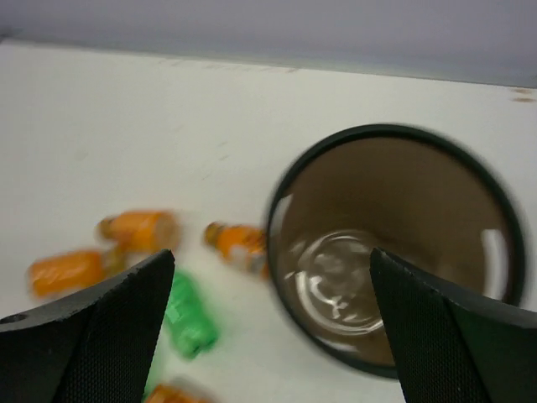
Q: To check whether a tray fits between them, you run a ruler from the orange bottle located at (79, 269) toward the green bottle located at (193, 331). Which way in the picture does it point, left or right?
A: Right.
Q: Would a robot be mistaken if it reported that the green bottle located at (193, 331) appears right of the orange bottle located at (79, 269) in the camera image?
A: No.
